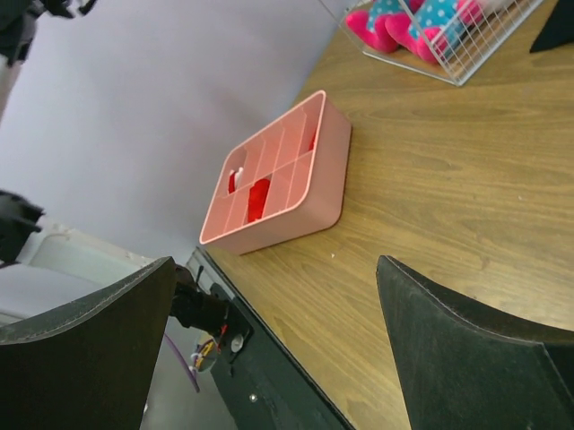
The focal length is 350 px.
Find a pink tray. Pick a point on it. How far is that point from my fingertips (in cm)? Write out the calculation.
Where the fingertips would meet: pixel (274, 263), depth ≈ 14.9 cm
Pink tray: pixel (303, 203), depth ≈ 49.1 cm
Forward = object depth − fingertip depth = 49.1 − 14.9 = 34.2 cm
Right of the fingertips ≈ 2.6 cm
Down from the fingertips ≈ -3.8 cm
Straight-line distance = √(forward² + right² + down²) = √(34.2² + 2.6² + (-3.8)²) = 34.5 cm
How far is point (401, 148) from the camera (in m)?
0.51
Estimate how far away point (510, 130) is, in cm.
39.2
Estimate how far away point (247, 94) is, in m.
0.87
